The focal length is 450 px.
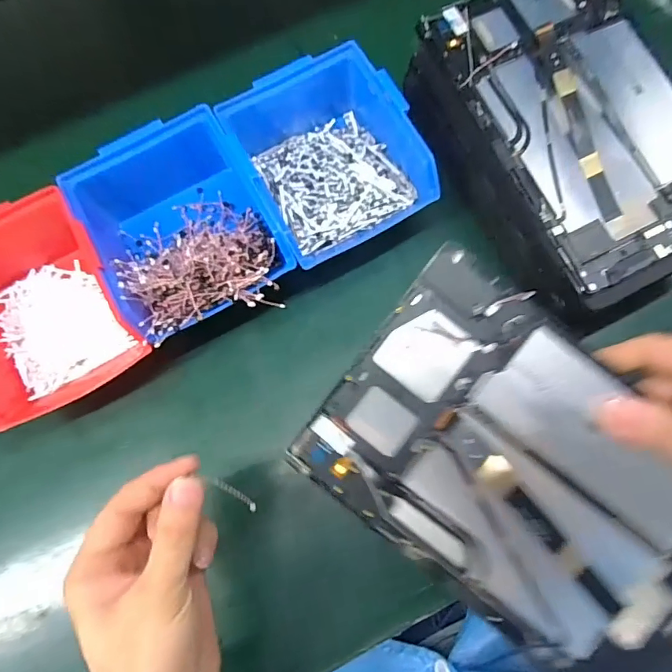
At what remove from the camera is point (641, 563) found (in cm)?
22.0

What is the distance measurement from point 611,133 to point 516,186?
8.2cm

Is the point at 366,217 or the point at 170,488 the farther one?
the point at 366,217

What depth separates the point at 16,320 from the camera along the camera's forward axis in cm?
39.0

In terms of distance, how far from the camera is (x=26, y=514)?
0.494 m

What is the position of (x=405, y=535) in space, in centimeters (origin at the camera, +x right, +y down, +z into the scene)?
(4.0, 11.2, 24.2)

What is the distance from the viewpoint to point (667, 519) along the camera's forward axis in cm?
21.5

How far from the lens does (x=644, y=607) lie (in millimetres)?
218

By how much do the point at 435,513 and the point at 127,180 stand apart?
13.63 inches

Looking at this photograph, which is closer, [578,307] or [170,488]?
[170,488]

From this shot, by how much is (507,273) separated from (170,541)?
30.4cm

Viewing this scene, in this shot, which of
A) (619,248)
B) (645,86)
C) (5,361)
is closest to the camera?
(619,248)

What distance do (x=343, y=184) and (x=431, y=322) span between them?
18.8cm

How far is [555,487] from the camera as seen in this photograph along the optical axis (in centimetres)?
22.9

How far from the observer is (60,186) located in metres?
0.346

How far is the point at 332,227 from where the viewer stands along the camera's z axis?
1.242ft

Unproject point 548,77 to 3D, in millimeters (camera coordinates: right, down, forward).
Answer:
(152, -182, 324)

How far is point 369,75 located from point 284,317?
19.4cm

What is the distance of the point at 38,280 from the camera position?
1.299ft

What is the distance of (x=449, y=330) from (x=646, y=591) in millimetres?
178

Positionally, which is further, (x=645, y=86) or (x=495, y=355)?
(x=645, y=86)

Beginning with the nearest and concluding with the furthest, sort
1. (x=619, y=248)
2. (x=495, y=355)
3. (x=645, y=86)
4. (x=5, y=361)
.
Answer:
(x=495, y=355)
(x=619, y=248)
(x=645, y=86)
(x=5, y=361)

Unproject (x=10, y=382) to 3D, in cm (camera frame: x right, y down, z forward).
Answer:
(-24.0, 3.7, 36.3)
